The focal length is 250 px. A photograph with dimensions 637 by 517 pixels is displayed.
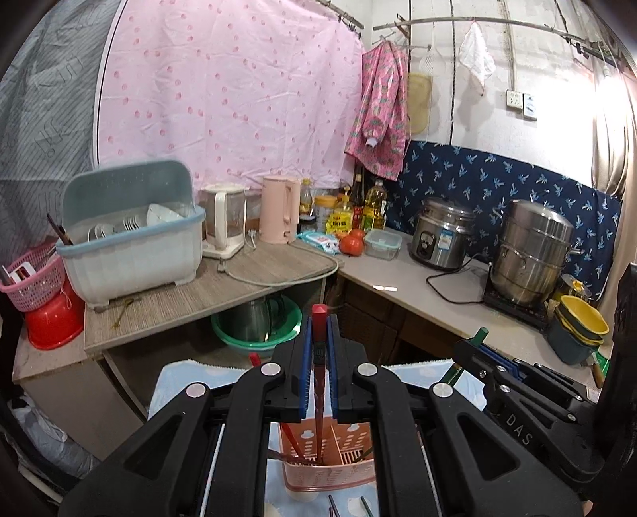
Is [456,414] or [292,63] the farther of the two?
[292,63]

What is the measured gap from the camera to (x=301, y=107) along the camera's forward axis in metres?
0.91

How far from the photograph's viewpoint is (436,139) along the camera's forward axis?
3.534 feet

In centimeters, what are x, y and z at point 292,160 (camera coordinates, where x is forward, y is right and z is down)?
(99.6, -11.7, -42.3)

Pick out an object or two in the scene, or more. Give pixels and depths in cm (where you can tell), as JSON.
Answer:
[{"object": "steel steamer pot", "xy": [533, 251]}, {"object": "pink utensil holder", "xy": [331, 476]}, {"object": "pink basket", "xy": [34, 278]}, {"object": "blue-grey dish rack", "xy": [132, 234], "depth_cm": 40.7}, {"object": "green basin", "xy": [286, 324], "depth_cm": 88.2}, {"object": "rice cooker", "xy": [443, 234], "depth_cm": 83.2}]

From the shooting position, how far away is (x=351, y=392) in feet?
0.23

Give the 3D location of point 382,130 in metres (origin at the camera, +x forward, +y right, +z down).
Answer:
(1.002, 0.295, -0.594)

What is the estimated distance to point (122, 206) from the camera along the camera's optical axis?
54.1cm

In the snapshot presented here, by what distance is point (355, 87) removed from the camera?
3.415 ft

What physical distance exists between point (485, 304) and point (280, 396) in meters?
0.86

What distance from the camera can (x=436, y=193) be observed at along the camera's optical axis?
3.555ft

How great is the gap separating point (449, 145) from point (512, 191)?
1.219 ft

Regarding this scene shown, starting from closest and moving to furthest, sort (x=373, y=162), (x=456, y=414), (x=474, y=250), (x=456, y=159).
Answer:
(x=456, y=414) → (x=456, y=159) → (x=474, y=250) → (x=373, y=162)

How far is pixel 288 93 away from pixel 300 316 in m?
0.89

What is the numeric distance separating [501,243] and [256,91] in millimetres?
1012

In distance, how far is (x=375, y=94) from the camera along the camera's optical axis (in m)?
0.96

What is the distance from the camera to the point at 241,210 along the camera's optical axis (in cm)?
76.7

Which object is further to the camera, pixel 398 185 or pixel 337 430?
pixel 398 185
